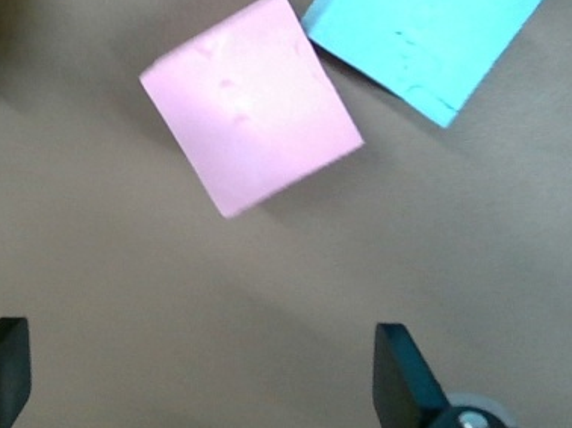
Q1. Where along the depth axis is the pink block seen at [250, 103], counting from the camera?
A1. around 21.3 centimeters

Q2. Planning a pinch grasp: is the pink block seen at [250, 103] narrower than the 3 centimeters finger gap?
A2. no

